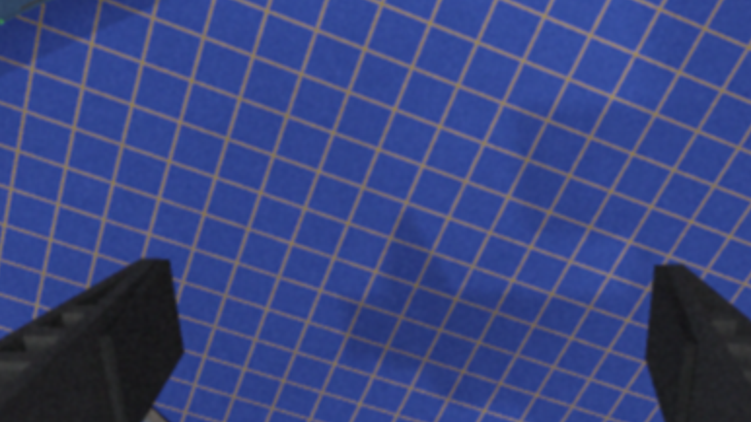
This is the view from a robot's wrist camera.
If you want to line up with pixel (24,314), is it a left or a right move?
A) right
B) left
B)
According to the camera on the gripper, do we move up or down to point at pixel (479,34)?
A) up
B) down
A)
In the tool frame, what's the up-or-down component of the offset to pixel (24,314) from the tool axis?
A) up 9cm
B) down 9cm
B)
